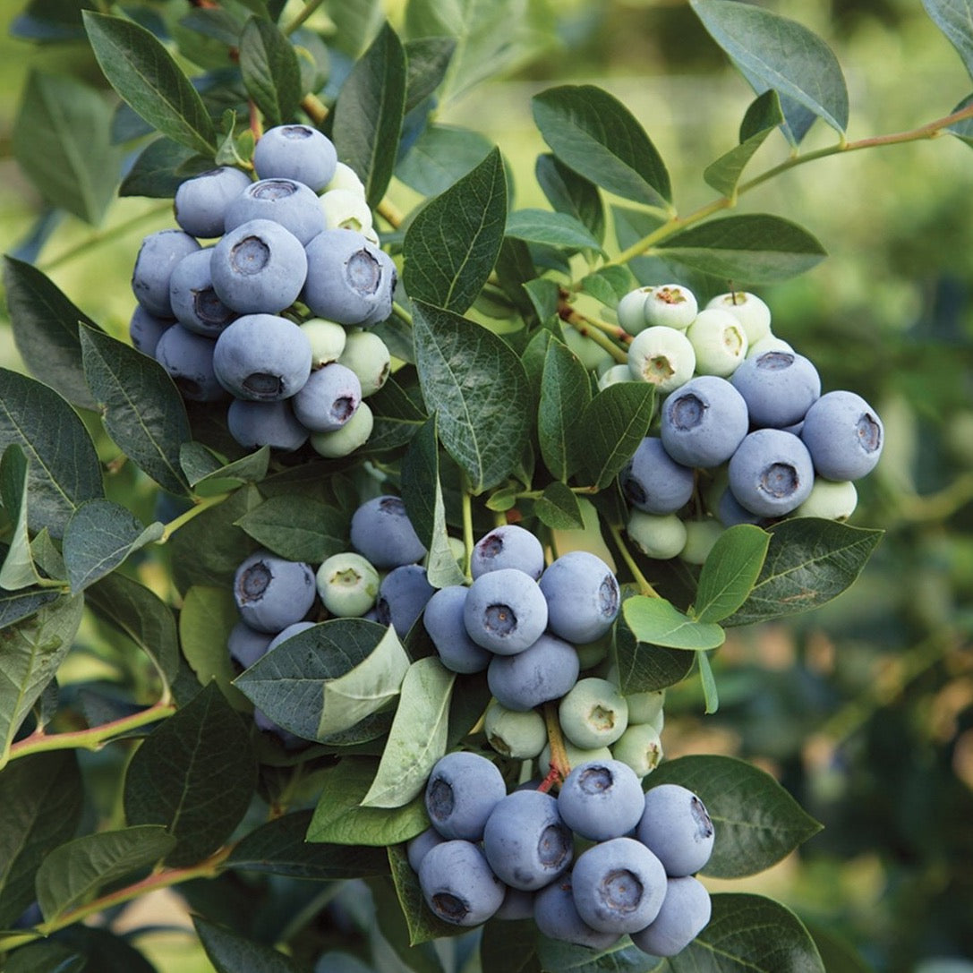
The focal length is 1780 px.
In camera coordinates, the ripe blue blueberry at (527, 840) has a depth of 29 centimeters.
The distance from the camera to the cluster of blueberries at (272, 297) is 30 centimeters.
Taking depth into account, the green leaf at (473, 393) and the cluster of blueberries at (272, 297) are 4 centimeters apart.
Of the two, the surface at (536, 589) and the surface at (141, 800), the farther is the surface at (141, 800).
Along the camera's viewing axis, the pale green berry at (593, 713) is 30 centimeters out.
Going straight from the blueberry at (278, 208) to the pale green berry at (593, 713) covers 10 centimeters.
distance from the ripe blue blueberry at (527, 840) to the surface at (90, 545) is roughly 9 centimeters
